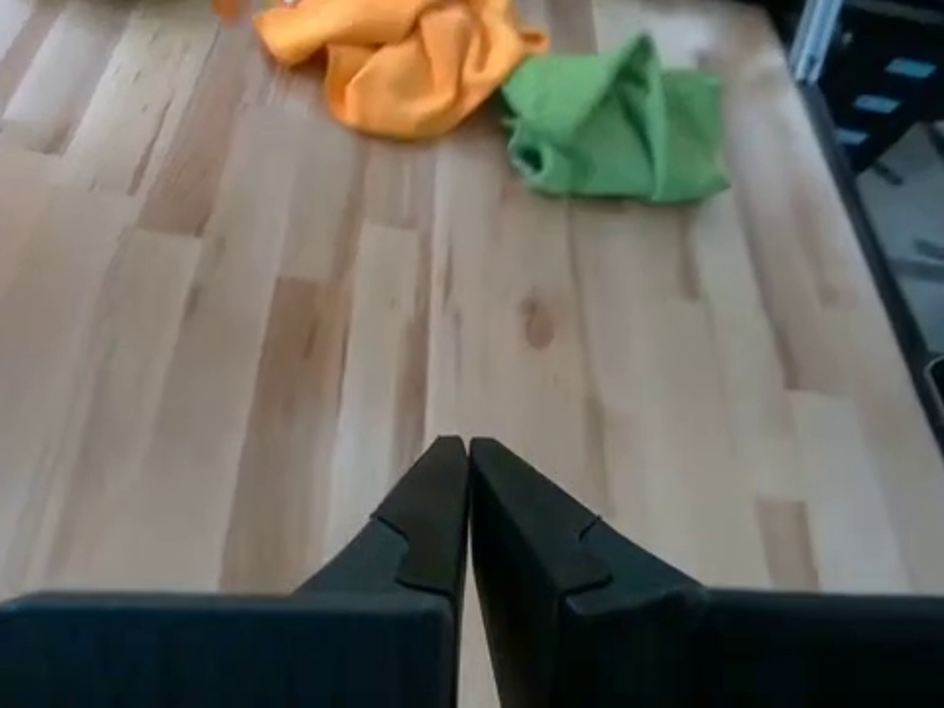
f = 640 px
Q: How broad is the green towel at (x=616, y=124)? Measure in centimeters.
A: 10
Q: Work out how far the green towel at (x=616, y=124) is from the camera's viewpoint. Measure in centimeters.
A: 42
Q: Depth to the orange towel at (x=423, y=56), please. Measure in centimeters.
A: 43
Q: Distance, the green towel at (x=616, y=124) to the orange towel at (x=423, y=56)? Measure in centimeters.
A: 14
